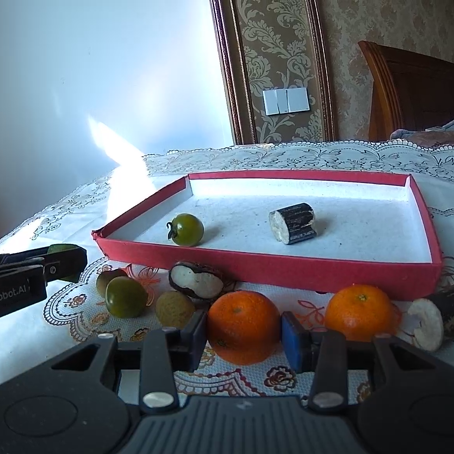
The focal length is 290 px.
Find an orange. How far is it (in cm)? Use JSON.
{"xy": [242, 320], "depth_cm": 13.0}
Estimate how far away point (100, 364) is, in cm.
6.7
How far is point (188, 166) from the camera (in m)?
0.614
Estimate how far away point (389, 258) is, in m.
0.226
